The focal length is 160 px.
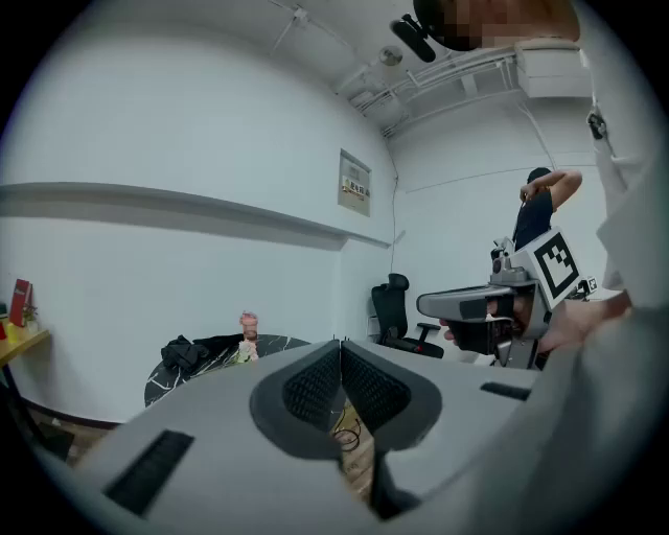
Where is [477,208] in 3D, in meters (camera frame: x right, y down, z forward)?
(1.268, -0.511, 1.089)

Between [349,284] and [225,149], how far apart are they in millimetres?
1254

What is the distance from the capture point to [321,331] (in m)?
1.220

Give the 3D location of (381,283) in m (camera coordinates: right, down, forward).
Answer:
(0.474, 0.194, 1.608)

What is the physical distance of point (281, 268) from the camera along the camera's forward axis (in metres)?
1.014

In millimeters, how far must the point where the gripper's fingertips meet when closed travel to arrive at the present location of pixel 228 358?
752

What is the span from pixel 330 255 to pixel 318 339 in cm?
69.2

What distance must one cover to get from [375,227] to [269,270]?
1020 millimetres

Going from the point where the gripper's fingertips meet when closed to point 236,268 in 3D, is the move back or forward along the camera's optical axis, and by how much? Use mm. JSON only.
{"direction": "forward", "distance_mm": 719}

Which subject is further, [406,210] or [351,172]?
[406,210]

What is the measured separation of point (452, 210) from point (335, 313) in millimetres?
1454

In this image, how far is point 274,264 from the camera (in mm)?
981

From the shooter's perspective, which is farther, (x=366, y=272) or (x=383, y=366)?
(x=366, y=272)

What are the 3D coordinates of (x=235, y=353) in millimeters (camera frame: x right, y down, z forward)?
(-429, 381, 559)

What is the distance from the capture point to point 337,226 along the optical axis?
1.127 metres

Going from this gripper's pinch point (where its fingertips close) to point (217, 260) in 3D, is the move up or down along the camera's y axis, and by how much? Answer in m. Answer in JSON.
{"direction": "up", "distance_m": 0.078}

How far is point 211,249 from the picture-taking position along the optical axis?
73.5 cm

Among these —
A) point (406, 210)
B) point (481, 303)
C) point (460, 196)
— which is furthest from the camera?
point (406, 210)

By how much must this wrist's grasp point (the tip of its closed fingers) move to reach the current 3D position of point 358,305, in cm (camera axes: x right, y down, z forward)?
(19.2, 31.1, 127.5)

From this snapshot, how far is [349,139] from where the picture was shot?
48.42 inches

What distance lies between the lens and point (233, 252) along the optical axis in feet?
2.676

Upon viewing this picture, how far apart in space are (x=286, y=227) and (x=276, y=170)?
0.371 m

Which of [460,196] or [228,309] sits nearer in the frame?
[228,309]

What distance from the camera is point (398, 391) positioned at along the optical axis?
55 millimetres

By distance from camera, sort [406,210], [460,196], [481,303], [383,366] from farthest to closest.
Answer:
1. [406,210]
2. [460,196]
3. [481,303]
4. [383,366]

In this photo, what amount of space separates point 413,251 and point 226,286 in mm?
1626

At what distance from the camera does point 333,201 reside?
1.110 meters
